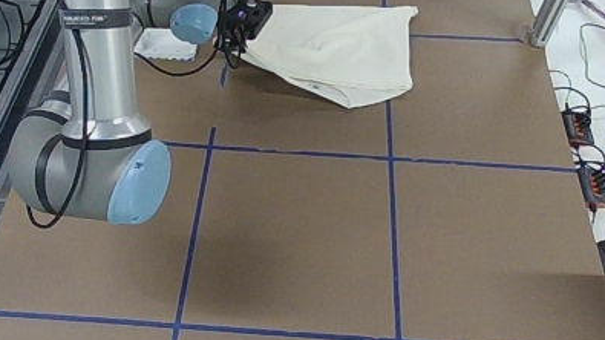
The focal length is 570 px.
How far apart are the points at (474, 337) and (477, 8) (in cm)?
91.1
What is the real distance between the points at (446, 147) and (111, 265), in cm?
75.2
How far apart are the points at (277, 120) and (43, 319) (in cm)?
63.3
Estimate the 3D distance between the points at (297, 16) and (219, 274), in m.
0.74
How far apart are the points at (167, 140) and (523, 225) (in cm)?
77.4
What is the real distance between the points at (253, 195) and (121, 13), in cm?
56.5
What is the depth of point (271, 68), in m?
1.32
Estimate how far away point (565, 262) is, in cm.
109.4
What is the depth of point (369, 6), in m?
1.51
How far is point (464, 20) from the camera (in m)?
1.50
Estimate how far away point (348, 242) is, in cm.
112.0
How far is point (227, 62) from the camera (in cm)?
140.7
